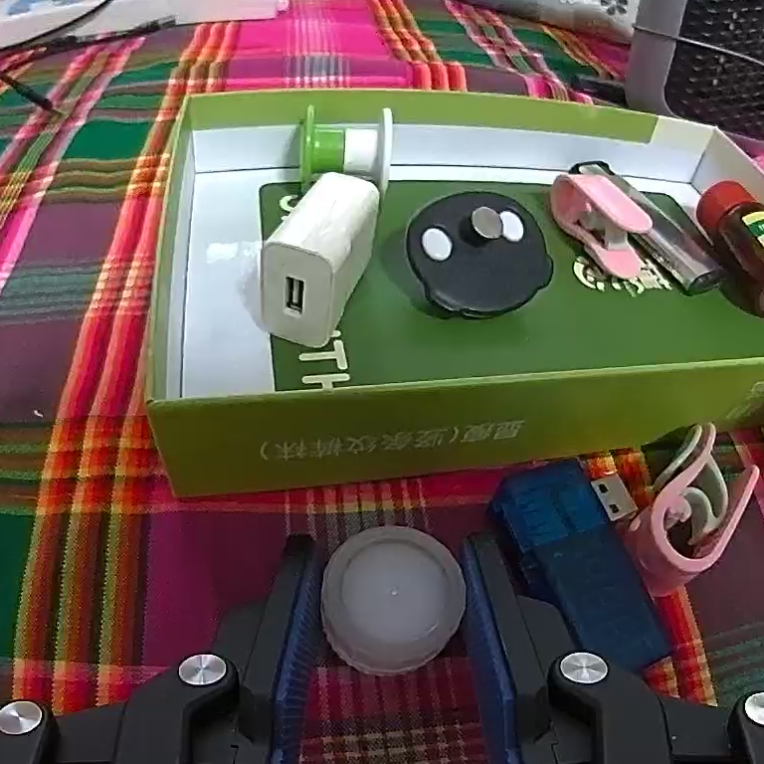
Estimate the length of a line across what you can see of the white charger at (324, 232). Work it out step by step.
Actual size ≈ 5.0 cm
Opposite edges: (275, 335), (352, 176)
Apparent size = √((352 − 275)² + (335 − 176)²) = 177 px
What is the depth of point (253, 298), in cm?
17.7
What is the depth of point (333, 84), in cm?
28.6
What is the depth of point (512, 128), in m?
0.230
